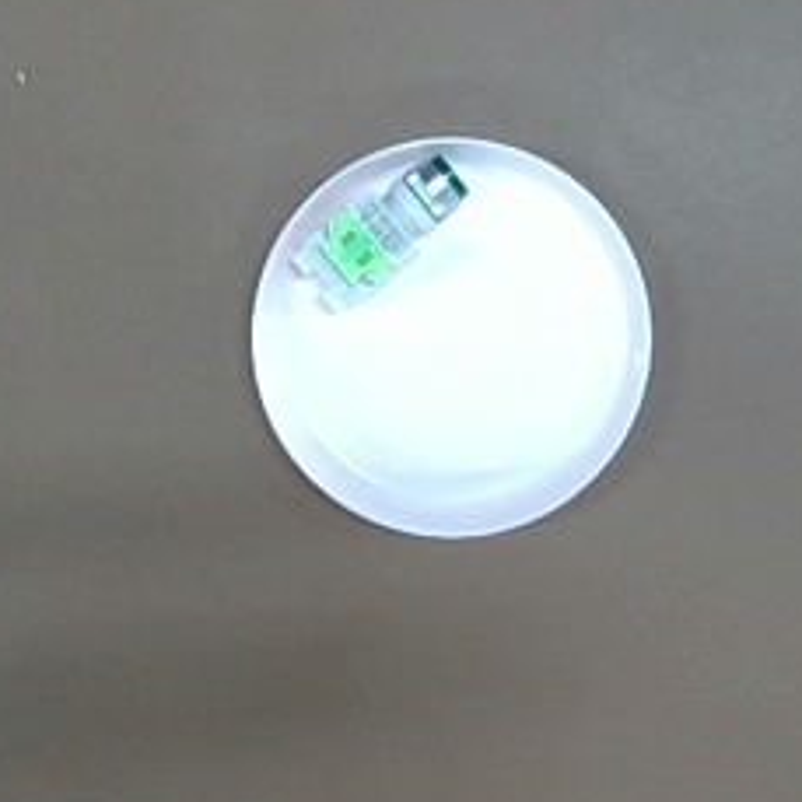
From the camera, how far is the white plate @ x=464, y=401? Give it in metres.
Around 0.644 metres.
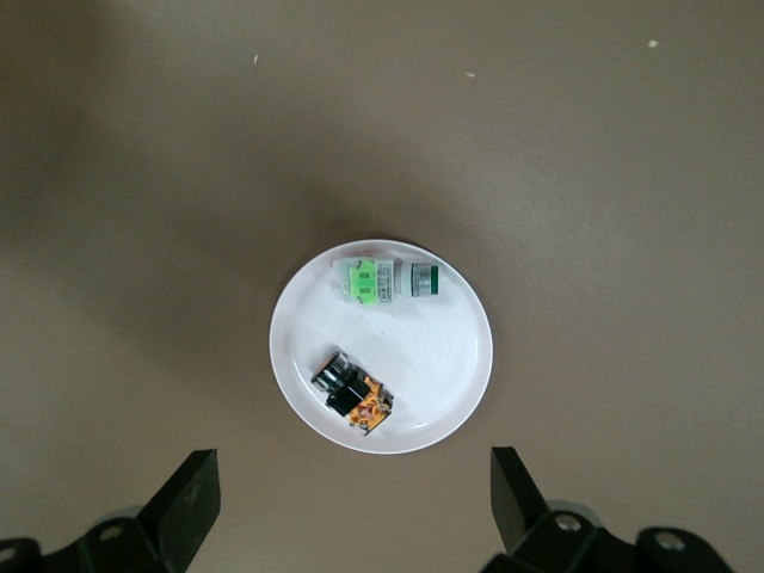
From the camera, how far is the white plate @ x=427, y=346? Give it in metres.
Around 0.388 metres.
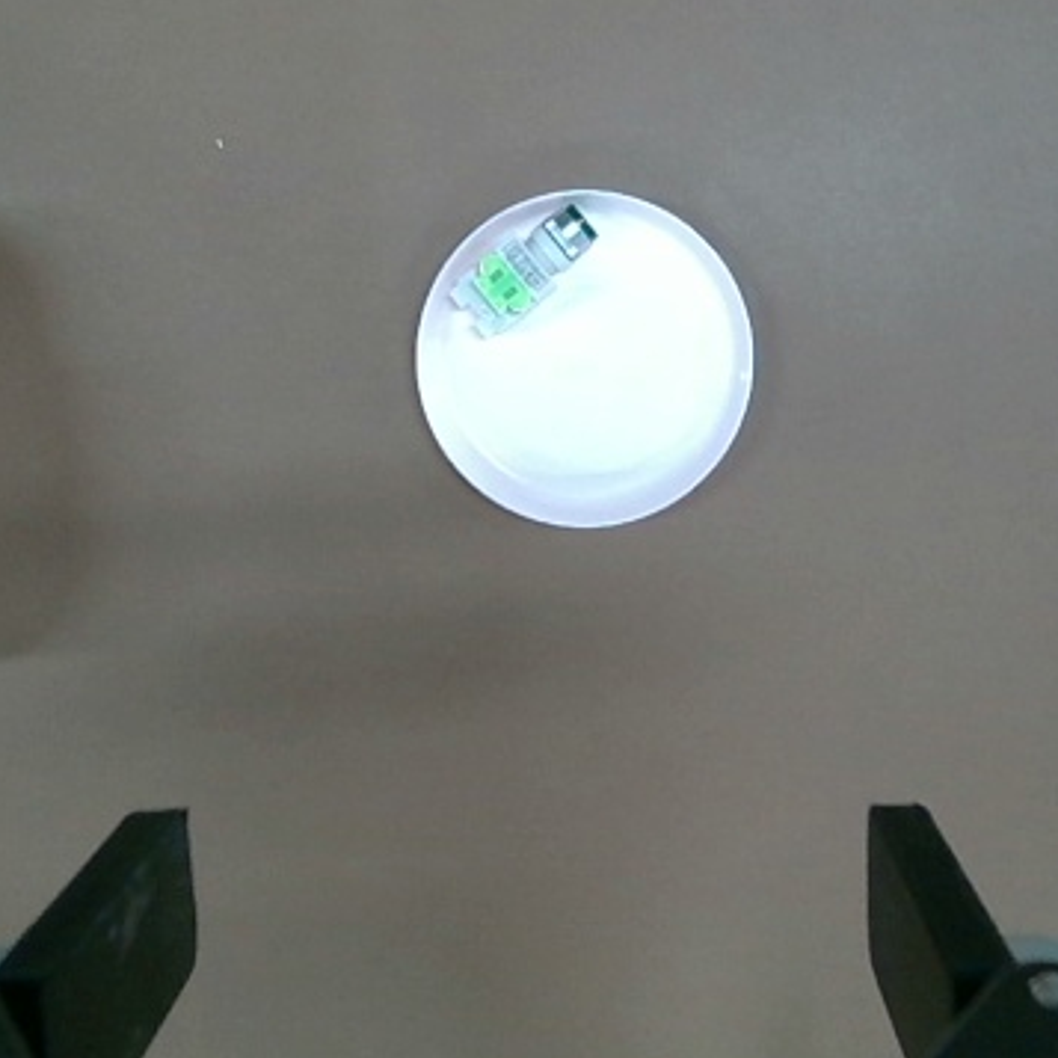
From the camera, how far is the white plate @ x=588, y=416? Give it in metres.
Around 0.645 metres.
